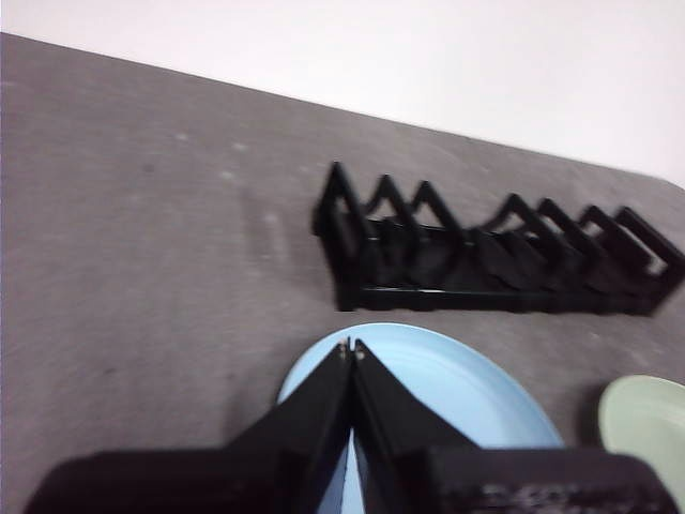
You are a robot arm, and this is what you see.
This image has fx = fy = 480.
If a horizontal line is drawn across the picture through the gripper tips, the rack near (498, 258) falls above it.
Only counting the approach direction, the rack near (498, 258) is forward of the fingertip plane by 37.5 cm.
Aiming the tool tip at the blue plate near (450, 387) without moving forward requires 7.7 cm to the right and 15.4 cm down.
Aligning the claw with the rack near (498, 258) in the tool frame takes 15.9 cm to the right and 11.2 cm down.
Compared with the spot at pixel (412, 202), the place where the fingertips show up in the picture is lower.
